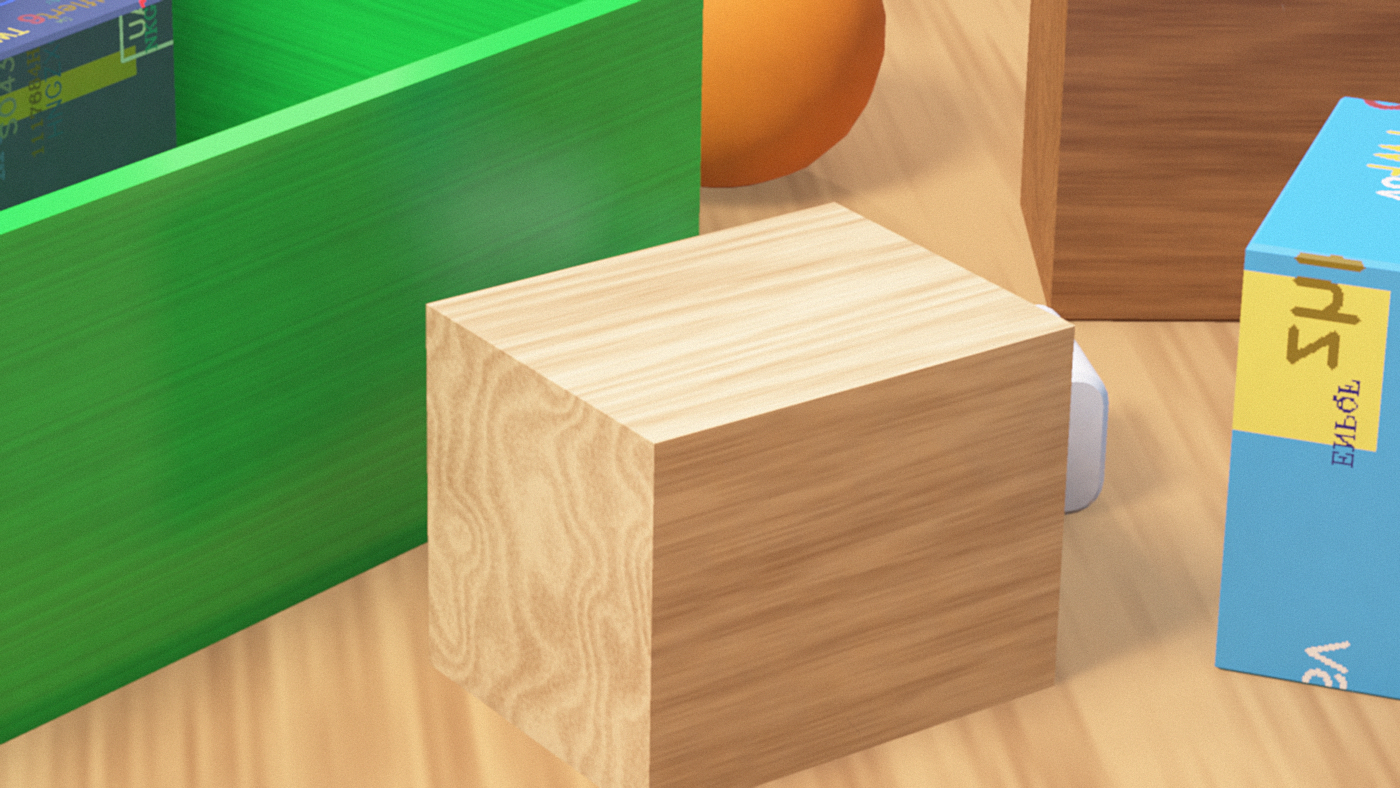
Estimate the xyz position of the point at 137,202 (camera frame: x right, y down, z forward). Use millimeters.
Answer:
(-77, -26, 595)

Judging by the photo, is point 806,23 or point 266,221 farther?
point 806,23

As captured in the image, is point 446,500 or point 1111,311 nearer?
point 446,500

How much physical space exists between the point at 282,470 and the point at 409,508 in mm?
31

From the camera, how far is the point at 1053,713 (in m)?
0.618

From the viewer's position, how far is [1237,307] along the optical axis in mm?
746

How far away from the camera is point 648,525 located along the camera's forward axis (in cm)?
57.0

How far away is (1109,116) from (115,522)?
204 mm

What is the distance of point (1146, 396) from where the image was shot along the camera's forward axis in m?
0.719

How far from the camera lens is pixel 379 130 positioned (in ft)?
2.064

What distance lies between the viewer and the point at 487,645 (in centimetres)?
61.2

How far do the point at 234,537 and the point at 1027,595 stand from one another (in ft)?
0.377

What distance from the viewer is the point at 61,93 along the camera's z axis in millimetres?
668

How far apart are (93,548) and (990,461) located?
125mm

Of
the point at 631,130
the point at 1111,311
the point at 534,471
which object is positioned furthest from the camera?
the point at 1111,311

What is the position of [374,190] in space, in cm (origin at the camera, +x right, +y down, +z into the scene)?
(-4.7, -3.0, 63.2)

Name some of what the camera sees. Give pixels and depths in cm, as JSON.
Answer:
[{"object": "block", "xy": [745, 500], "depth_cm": 57.7}]

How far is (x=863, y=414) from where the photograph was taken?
23.00 inches
